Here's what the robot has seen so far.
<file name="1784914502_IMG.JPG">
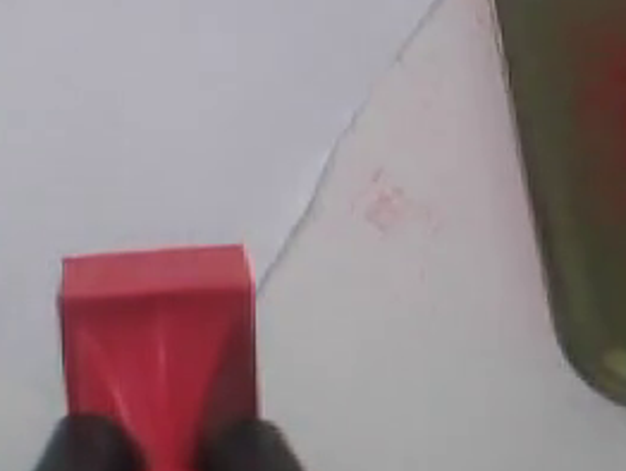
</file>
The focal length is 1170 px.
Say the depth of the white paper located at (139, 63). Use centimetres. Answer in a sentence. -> In this image, the depth of the white paper located at (139, 63) is roughly 28.4 cm.
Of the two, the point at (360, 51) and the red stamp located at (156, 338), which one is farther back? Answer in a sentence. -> Between the point at (360, 51) and the red stamp located at (156, 338), the one lying at greater depth is the point at (360, 51).
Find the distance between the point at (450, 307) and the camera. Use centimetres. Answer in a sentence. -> The distance from the camera to the point at (450, 307) comes out to 28.8 cm.
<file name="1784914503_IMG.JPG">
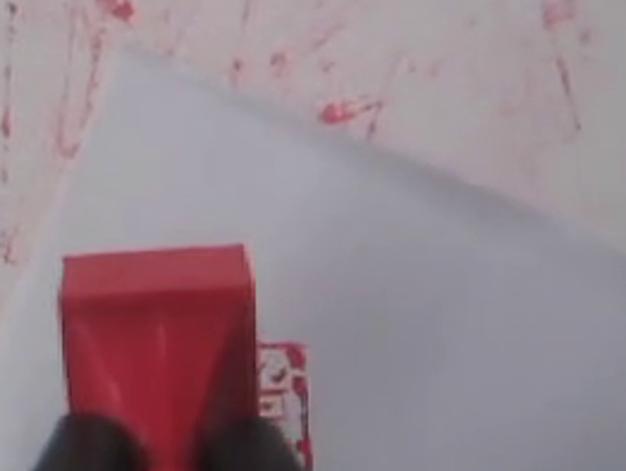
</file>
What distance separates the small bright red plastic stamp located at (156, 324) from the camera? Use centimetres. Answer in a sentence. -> The small bright red plastic stamp located at (156, 324) appears at a camera distance of 11.7 cm.
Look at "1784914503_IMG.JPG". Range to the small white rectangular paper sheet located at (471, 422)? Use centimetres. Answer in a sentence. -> From where the picture was taken, the small white rectangular paper sheet located at (471, 422) is about 18.1 cm away.
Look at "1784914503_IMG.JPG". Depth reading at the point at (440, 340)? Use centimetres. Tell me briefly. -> The depth at the point at (440, 340) is 17.9 cm.
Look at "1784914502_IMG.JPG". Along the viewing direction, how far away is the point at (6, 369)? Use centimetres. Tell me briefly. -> The depth at the point at (6, 369) is 29.4 cm.
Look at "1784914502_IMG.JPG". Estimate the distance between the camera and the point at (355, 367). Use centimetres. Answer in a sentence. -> The point at (355, 367) has a depth from the camera of 29.1 cm.
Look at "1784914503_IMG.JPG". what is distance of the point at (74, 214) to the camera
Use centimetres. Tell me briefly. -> The depth at the point at (74, 214) is 17.6 cm.
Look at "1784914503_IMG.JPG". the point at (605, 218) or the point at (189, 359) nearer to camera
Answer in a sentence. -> Between the point at (605, 218) and the point at (189, 359), the one more in the foreground is the point at (189, 359).
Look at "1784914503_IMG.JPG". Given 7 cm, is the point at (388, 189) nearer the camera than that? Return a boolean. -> false
